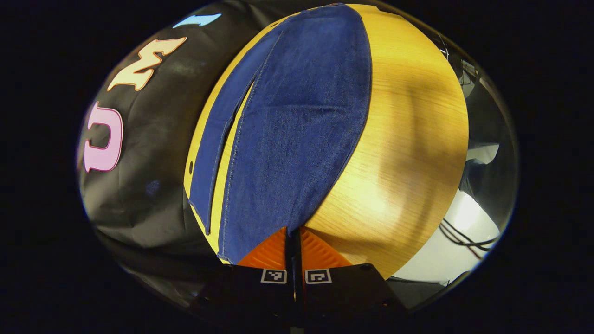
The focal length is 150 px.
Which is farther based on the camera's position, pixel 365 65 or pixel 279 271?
pixel 365 65

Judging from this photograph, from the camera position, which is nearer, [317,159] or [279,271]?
[279,271]

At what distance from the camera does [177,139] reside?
1.469 ft

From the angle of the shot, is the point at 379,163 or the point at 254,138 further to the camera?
the point at 254,138

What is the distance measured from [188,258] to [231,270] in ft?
2.378

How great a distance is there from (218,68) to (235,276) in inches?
29.31

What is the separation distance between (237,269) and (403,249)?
0.386 ft

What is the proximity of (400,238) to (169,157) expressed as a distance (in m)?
0.709

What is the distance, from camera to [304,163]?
13.9 centimetres

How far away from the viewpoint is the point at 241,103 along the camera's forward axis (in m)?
0.239

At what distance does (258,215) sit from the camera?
0.556ft

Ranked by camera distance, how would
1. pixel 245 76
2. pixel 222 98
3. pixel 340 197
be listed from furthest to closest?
pixel 222 98
pixel 245 76
pixel 340 197

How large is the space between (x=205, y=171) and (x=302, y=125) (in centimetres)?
28.0

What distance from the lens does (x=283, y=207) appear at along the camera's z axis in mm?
148

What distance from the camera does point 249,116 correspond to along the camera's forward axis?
203 millimetres

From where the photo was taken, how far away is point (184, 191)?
545 millimetres

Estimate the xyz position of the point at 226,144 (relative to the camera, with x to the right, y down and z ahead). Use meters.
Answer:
(-0.134, -0.056, 0.257)

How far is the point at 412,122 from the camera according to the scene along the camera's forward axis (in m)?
0.083

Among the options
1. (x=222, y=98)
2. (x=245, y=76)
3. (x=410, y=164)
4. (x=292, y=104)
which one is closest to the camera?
(x=410, y=164)

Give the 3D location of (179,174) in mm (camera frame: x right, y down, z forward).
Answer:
(-520, 24, 511)

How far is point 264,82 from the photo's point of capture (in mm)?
195

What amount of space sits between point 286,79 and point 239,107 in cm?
11.9

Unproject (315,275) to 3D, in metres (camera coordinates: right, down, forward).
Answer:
(0.010, 0.063, 0.059)
